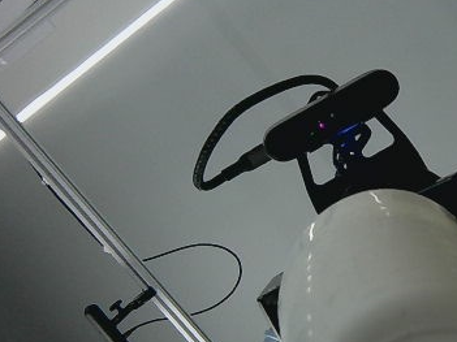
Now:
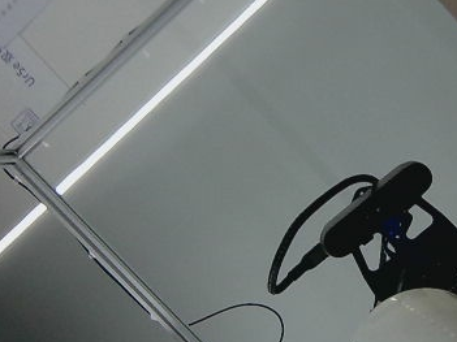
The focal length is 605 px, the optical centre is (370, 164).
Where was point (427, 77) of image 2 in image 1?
[413, 31]
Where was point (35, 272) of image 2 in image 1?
out of view
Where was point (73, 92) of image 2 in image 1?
[34, 10]
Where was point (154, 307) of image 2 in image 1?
[108, 240]
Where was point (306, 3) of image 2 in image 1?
out of view
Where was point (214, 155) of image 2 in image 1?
[187, 92]
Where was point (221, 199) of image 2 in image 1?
[193, 138]
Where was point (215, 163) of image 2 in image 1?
[188, 100]
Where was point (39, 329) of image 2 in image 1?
out of view
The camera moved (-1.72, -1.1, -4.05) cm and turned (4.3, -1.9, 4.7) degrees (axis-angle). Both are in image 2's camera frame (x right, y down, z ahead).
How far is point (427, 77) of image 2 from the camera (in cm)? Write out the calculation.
In image 1: (413, 31)
Lens distortion: small
Without the rotation = (413, 31) rotated by (-4.3, 1.9, -4.7) degrees = (423, 74)
Parallax in x = 423 - 427 = -4 px, too small to triangulate
Depth by eye ≈ 243.0 cm
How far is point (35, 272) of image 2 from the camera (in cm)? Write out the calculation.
In image 1: out of view, so can't triangulate
Depth by eye ≈ 228.3 cm
